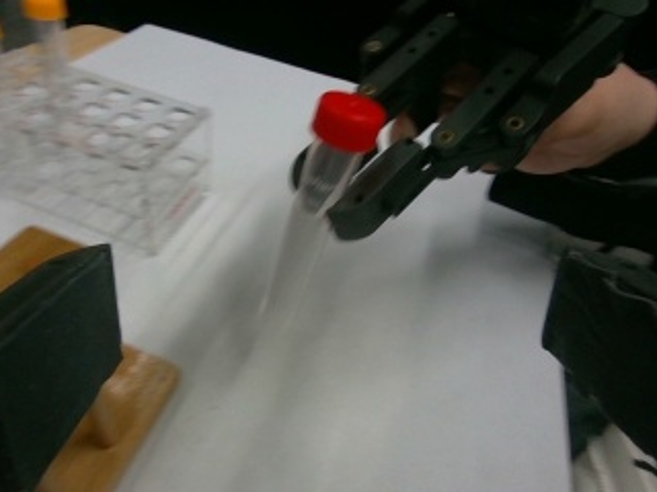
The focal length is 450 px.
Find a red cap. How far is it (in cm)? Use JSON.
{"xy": [352, 115], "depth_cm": 12.7}
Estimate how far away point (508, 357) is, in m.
0.277
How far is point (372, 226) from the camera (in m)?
0.158
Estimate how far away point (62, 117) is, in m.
0.275
